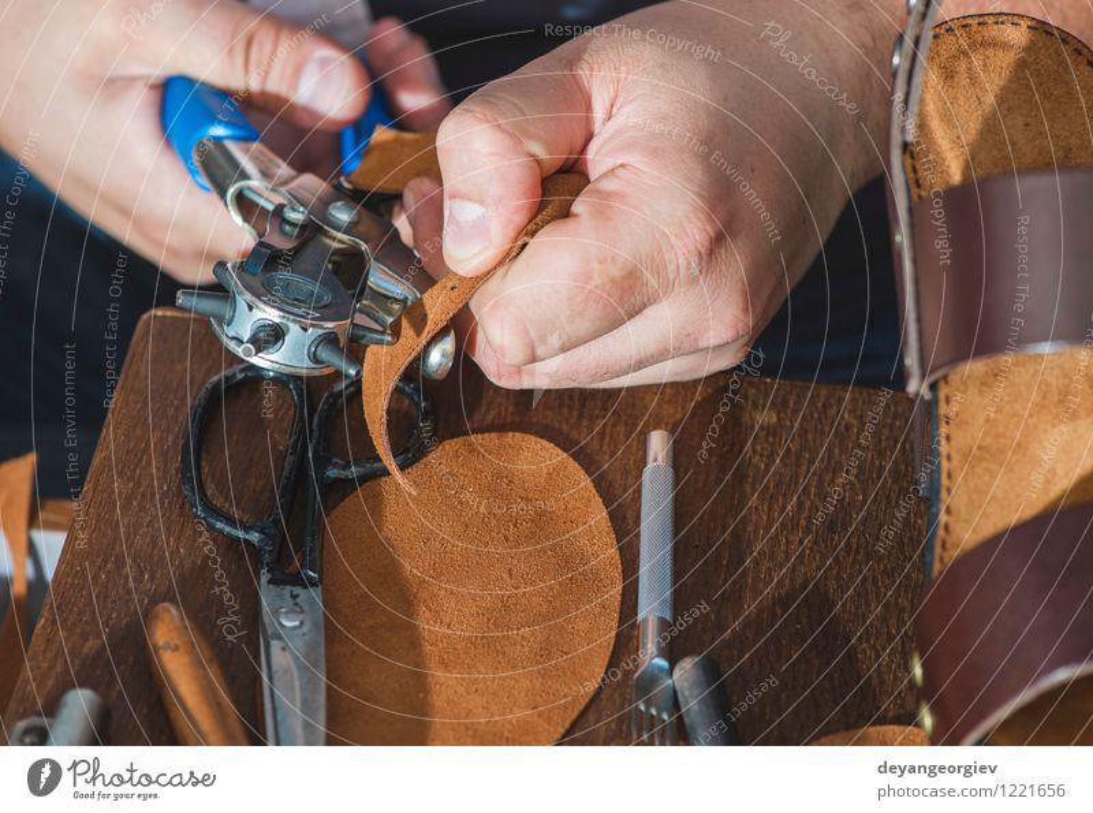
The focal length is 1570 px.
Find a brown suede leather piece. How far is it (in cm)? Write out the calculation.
Pixel: (443, 295)
Endpoints: (380, 457), (435, 137)
Size in pixels = sqrt((435 - 380)**2 + (457 - 137)**2) = 325 px
Actual size ~ 11.4 cm
Depth = focal length * actual size / size in pixels = 1570 * 11.4 / 325 = 55.1 cm
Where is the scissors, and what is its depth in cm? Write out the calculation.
Pixel: (272, 539)
Endpoints: (286, 743), (299, 377)
Size in pixels = sqrt((299 - 286)**2 + (743 - 377)**2) = 366 px
Actual size ~ 12.5 cm
Depth = focal length * actual size / size in pixels = 1570 * 12.5 / 366 = 53.6 cm
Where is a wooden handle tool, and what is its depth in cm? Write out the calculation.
Pixel: (190, 681)
Endpoints: (156, 605), (219, 743)
Size in pixels = sqrt((219 - 156)**2 + (743 - 605)**2) = 152 px
Actual size ~ 4.8 cm
Depth = focal length * actual size / size in pixels = 1570 * 4.8 / 152 = 49.6 cm
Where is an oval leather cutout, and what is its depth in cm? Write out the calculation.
Pixel: (469, 597)
Endpoints: (362, 742), (570, 461)
Size in pixels = sqrt((570 - 362)**2 + (742 - 461)**2) = 350 px
Actual size ~ 12.2 cm
Depth = focal length * actual size / size in pixels = 1570 * 12.2 / 350 = 54.7 cm
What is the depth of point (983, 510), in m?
0.56
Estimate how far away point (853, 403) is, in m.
0.60
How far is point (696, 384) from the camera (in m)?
0.61
